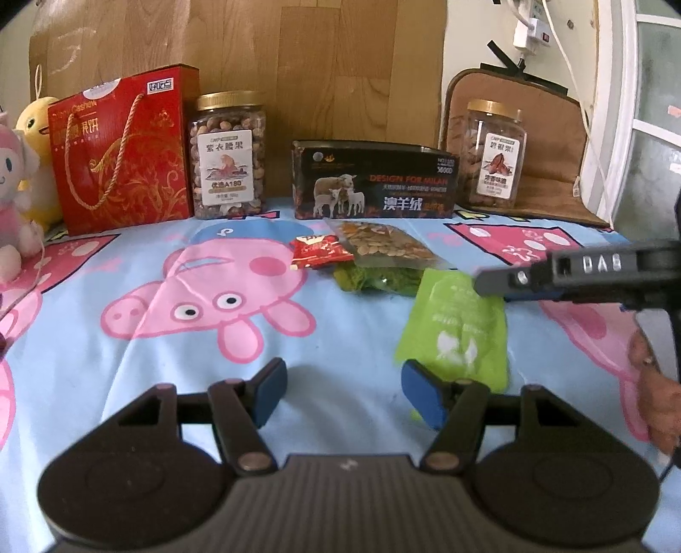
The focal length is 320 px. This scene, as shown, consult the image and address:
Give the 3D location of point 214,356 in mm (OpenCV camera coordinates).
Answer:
(-75, 36, 165)

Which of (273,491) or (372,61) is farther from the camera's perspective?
(372,61)

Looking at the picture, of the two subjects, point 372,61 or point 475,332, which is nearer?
point 475,332

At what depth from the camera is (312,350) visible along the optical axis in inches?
6.92

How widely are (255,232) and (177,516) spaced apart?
0.293 metres

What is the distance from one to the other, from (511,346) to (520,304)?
2.17 inches

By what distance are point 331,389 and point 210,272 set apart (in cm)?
15.0

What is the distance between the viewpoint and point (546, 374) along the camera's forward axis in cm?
16.2

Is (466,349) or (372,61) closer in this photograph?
(466,349)

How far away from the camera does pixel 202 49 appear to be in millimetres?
332

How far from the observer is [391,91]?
1.401 ft

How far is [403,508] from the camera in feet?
0.151

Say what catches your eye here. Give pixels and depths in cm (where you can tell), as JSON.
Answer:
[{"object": "small red packet", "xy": [319, 251], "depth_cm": 23.6}, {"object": "green pouch", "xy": [456, 328]}, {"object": "clear nut bag", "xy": [382, 244]}, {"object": "cartoon-print sheet", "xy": [127, 383], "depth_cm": 13.9}, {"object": "dark green packet", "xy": [375, 280], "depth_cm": 21.9}, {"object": "red gift bag", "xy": [123, 148], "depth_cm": 27.8}]

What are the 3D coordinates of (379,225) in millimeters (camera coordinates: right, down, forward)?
(30, -64, 297)

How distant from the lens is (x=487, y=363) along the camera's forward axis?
5.89 inches

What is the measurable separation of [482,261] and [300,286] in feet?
0.555

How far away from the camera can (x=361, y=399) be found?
0.490ft

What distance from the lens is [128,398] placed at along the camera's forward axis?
0.131m
